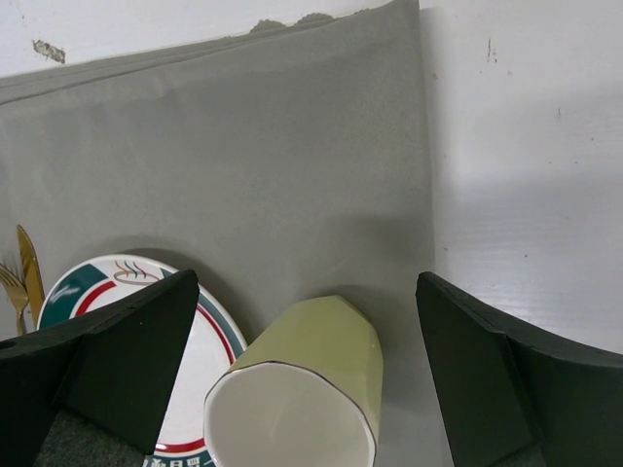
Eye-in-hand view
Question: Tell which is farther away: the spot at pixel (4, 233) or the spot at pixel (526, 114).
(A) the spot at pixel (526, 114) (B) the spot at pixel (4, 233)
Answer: (B)

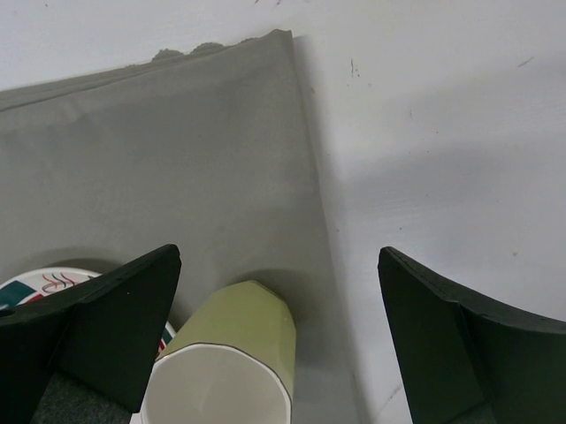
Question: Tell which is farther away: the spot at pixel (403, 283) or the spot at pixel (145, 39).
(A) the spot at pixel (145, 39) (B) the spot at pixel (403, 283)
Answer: (A)

